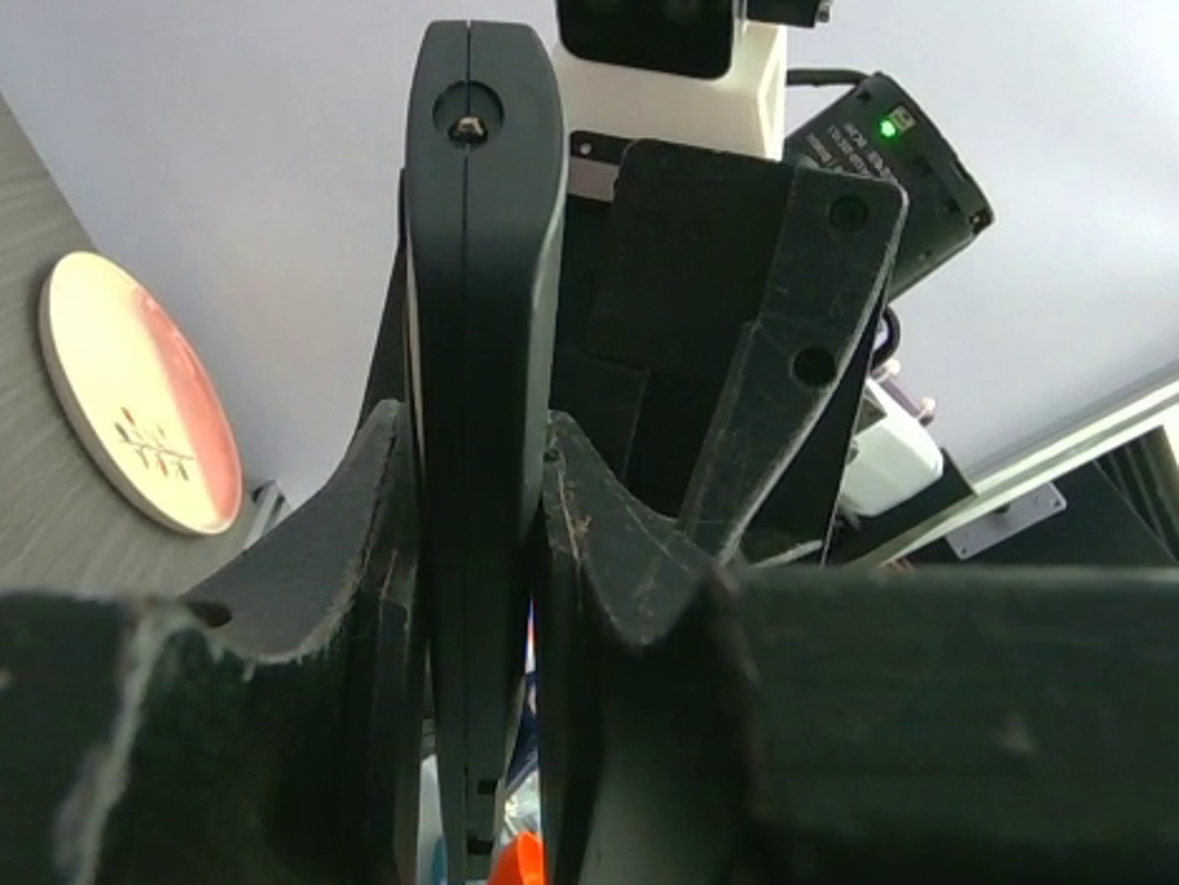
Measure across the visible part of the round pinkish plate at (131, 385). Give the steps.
Real span: about 20.4 cm
Edge pixels: (54, 266), (222, 529)
Span in pixels = sqrt((222 - 54)^2 + (529 - 266)^2) = 312 px
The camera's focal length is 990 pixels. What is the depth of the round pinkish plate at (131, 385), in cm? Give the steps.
Depth = focal length * real span / span in pixels = 990 * 20.4 / 312 = 64.7 cm
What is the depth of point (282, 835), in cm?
5.2
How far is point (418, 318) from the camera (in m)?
0.087
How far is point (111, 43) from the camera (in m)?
0.737
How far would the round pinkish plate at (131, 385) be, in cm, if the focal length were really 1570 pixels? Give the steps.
Depth = focal length * real span / span in pixels = 1570 * 20.4 / 312 = 102.7 cm
